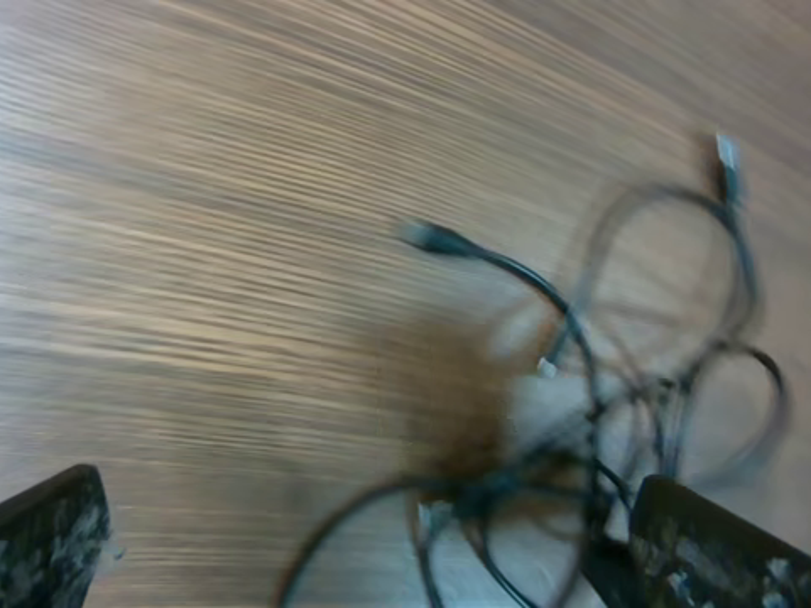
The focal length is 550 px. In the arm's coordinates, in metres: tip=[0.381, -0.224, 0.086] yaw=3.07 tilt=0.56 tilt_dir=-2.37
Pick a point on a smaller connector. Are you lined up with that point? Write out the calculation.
Smaller connector: pixel (426, 235)
Spot straight below the gripper: (261, 390)
Offset right in the image ≈ 0.061 m
Offset up in the image ≈ 0.054 m
Image right, in the arm's axes = (cos(yaw), sin(yaw)) = (cos(3.07), sin(3.07)) = (-0.997, 0.072)
Image up, in the arm's axes = (-sin(yaw), cos(yaw)) = (-0.072, -0.997)
Move = offset right · image right + offset up · image up = 0.061 · (-0.997, 0.072) + 0.054 · (-0.072, -0.997) = (-0.065, -0.049) m
New position = tip + move = (0.381, -0.224) + (-0.065, -0.049) = (0.316, -0.273) m
Length of the move = √((-0.065)² + (-0.049)²) = 0.081 m
Lined up (within 0.02 m)? 0.081 ≥ 0.02, so no
